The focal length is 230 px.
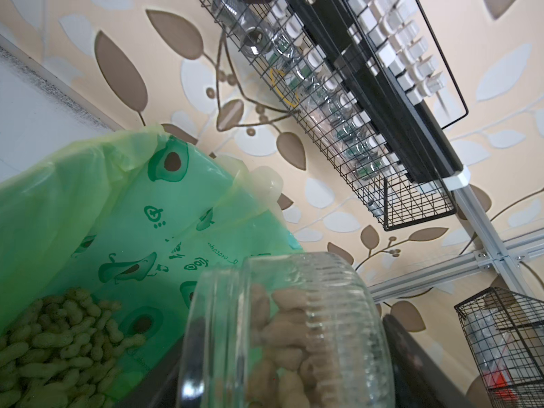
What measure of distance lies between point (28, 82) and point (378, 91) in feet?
1.765

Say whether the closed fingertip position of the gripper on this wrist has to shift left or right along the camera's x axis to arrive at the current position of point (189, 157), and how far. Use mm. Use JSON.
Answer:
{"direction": "left", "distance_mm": 81}

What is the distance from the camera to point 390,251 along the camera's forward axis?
57.1 centimetres

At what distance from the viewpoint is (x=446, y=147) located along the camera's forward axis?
0.649 feet

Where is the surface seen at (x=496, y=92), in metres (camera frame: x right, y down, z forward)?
(0.351, -0.162, 0.322)

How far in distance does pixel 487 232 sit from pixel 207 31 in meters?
0.632

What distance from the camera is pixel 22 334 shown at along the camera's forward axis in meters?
0.255

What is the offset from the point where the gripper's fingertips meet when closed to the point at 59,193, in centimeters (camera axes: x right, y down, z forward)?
(-12.5, -5.5, 4.0)

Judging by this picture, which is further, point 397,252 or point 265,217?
point 397,252

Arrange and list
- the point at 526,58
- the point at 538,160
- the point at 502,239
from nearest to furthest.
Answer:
the point at 526,58 < the point at 538,160 < the point at 502,239

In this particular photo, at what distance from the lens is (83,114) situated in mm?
441

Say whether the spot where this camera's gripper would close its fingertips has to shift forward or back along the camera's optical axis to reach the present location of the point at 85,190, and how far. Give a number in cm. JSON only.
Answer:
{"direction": "forward", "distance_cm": 5.6}

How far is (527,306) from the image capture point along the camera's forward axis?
354mm

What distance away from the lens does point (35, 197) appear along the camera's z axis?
12.6 cm

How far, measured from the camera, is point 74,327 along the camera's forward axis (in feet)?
0.960

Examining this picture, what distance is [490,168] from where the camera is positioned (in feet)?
1.290

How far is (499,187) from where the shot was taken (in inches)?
16.11

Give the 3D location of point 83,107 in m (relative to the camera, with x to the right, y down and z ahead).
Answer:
(-0.338, -0.163, 0.442)

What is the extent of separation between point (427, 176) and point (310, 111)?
0.139 meters

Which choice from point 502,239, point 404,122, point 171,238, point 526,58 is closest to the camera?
point 404,122

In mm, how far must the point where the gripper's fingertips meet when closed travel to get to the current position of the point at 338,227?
484

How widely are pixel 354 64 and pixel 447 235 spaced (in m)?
0.503

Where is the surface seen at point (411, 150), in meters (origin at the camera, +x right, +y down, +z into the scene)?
(0.141, -0.050, 0.218)

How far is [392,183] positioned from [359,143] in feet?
0.207

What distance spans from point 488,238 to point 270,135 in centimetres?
50.0

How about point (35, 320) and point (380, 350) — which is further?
point (35, 320)
